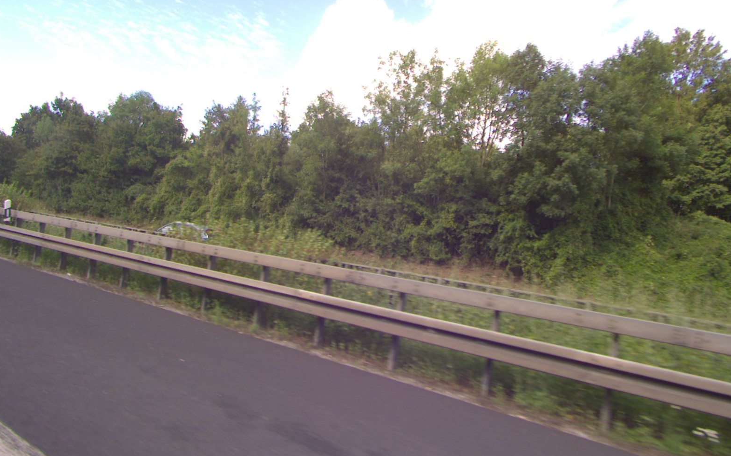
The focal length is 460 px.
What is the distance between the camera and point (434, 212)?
99.4 feet

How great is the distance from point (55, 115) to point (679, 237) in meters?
80.7

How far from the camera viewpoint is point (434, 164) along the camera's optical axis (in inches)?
1106

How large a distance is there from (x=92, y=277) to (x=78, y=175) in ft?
155

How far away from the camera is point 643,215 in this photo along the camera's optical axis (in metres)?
26.0

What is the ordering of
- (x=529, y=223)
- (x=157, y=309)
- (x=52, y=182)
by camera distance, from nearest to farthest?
(x=157, y=309) < (x=529, y=223) < (x=52, y=182)

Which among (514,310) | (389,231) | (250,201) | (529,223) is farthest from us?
(250,201)

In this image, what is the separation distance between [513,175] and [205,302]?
73.1 ft

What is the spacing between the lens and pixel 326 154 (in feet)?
114

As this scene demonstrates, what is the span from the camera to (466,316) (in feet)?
25.4

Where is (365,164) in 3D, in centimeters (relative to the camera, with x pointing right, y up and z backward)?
(2, 440, -3338)

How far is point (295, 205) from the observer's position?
3354 centimetres

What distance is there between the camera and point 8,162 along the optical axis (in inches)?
2431

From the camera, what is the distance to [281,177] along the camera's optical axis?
36.2 m

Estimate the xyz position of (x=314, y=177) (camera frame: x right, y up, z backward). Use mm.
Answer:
(-3544, 3360, -32330)

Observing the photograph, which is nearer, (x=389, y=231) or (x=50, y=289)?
(x=50, y=289)

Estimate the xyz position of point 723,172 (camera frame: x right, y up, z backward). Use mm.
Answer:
(25035, 3754, -31537)

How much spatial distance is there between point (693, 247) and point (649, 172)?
477 centimetres

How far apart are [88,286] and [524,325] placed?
8.32m

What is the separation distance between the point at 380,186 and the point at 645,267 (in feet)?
53.1

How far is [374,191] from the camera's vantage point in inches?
1231

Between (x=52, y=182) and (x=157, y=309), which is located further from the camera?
(x=52, y=182)

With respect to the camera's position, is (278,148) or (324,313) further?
(278,148)
